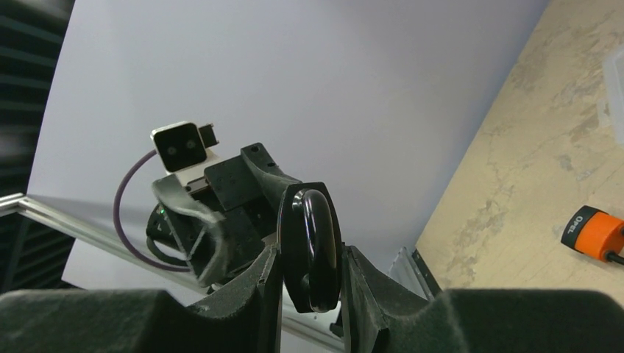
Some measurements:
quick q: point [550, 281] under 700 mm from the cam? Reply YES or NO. YES
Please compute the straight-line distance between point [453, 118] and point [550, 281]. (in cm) About 43.0 cm
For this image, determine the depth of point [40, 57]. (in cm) About 215.0 cm
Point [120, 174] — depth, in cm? About 76.7 cm
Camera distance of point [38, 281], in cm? About 319.5 cm
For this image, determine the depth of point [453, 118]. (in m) About 0.696 m
